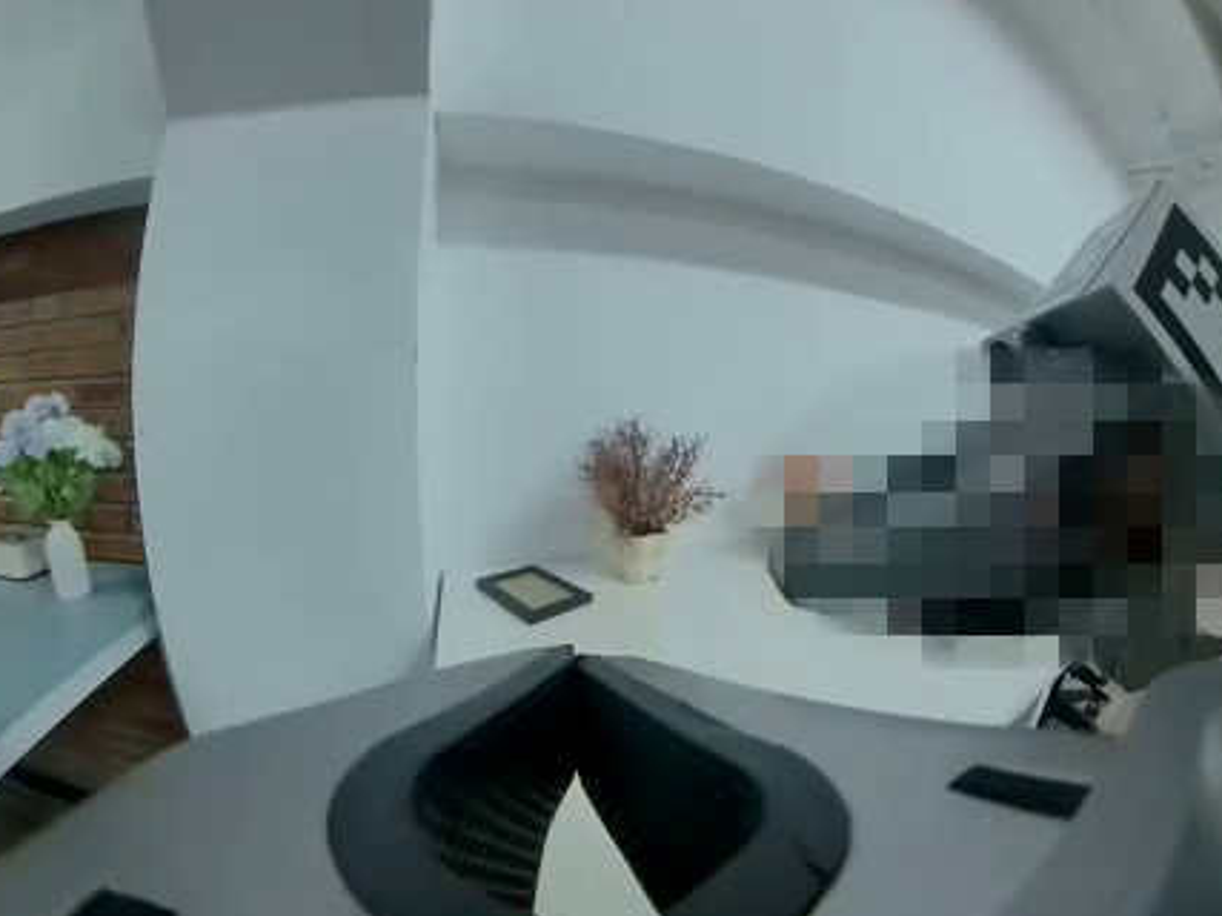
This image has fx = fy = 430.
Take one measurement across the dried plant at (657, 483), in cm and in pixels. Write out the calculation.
Real size ~ 19.6 cm
Endpoints: (624, 421), (678, 522)
Size in pixels = sqrt((678 - 624)**2 + (522 - 421)**2) = 115 px
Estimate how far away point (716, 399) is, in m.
0.803
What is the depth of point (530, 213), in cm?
68.4
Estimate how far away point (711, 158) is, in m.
0.629
